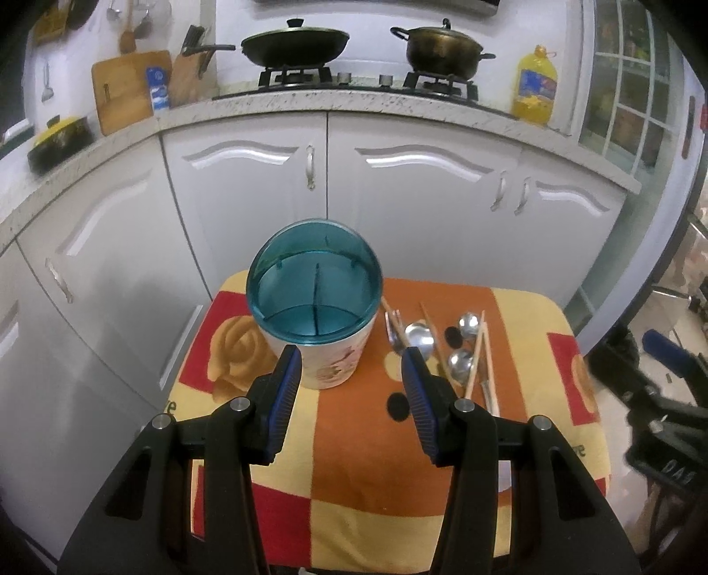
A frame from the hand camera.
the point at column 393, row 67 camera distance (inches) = 31
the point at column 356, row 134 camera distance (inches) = 20
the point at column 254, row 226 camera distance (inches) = 28
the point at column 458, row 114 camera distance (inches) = 17
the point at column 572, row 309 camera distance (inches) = 32
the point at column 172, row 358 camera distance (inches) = 28
